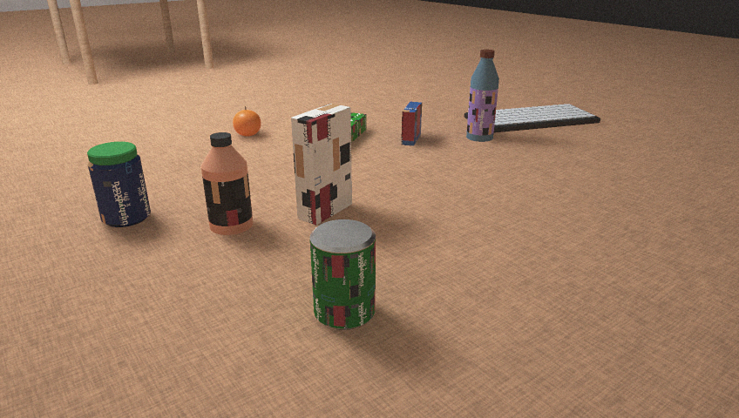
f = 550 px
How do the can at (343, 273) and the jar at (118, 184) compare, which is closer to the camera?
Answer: can
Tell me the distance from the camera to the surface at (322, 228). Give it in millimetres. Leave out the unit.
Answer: 631
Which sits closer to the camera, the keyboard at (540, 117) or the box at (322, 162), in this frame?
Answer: box
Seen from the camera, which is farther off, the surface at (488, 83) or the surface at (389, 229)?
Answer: surface at (488, 83)
